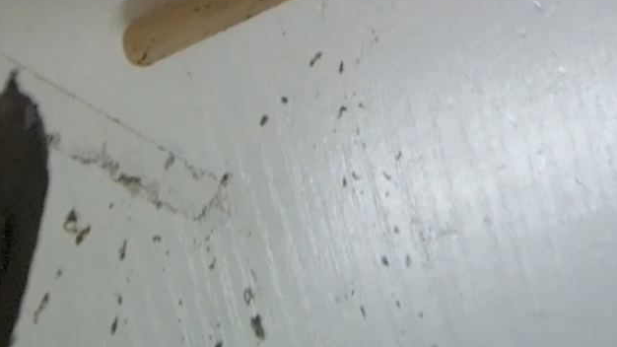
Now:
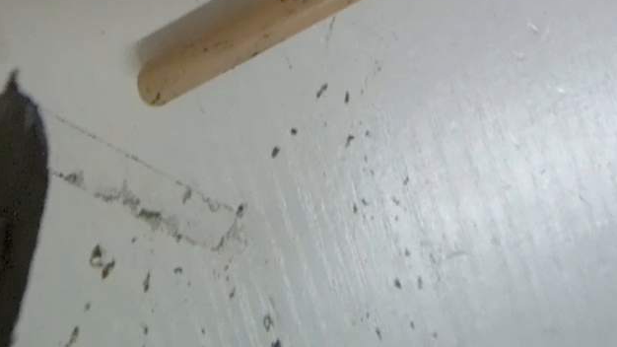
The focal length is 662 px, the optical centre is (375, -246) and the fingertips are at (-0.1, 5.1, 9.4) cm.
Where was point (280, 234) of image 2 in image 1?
[265, 205]
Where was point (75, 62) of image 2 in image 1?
[57, 18]
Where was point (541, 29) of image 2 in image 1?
[545, 5]
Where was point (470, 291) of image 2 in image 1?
[459, 271]
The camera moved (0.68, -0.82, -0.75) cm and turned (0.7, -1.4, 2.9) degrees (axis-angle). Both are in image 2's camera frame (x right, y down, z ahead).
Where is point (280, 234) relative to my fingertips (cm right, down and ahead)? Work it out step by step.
Same point in image 1: (265, 205)
Lens distortion: small
Without the rotation = (265, 205) rotated by (-0.7, 1.4, -2.9) degrees = (304, 220)
Disparity in x = 304 - 280 = 24 px
Pixels from centre = 304 - 375 = -71 px
Depth = (focal length * move right - pixels from centre * move ahead) / disparity = (662 * 0.68 - (-71) * (-0.75)) / 24 = (450.16 - 53.25) / 24 = 396.91 / 24 = 16.5 cm
Right of the camera ~ -2.4 cm
Down from the camera ~ 11.2 cm
From the fingertips = (right, down, depth) - fingertips = (-2.4, 11.2, 16.5) - (-0.1, 5.1, 9.4) = (-2.3, 6.1, 7.1) cm
Between the fingers? no
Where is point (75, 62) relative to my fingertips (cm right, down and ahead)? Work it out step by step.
Same point in image 1: (57, 18)
Lens distortion: small, but non-square pixels can throw off triangulation
Depth ~ 16.9 cm
Right of the camera ~ -7.7 cm
Down from the camera ~ 7.4 cm
From the fingertips = (right, down, depth) - fingertips = (-7.7, 7.4, 16.9) - (-0.1, 5.1, 9.4) = (-7.6, 2.3, 7.5) cm
Between the fingers? no
